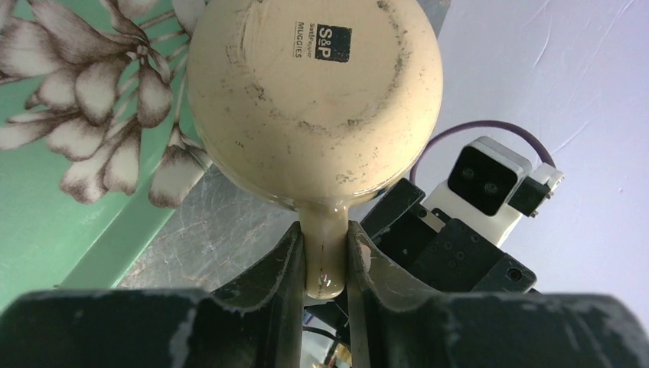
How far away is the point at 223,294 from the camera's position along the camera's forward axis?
0.237ft

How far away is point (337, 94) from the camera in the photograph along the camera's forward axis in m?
0.102

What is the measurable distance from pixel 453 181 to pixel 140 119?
8.01 inches

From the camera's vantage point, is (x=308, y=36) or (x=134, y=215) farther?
(x=134, y=215)

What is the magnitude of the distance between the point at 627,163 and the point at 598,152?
0.042 meters

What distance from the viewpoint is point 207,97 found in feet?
0.362

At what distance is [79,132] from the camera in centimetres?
12.8

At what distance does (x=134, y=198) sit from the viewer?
0.162 metres

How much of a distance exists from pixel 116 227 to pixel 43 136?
0.055m

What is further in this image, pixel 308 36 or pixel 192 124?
pixel 192 124

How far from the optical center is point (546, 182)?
21.3cm

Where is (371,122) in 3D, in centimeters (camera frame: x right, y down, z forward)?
(1.3, -1.9, 10.3)

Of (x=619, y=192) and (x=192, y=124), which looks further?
(x=619, y=192)

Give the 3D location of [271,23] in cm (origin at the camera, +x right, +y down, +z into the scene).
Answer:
(-1.8, -5.1, 10.3)

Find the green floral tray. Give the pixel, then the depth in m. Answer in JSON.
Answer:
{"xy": [45, 215], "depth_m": 0.129}

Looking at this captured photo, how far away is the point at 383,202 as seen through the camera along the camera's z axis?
22.8 centimetres

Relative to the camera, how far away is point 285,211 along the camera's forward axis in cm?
33.0

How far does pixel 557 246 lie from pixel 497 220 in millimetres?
482

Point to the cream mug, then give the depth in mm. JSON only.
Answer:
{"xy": [313, 100], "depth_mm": 101}
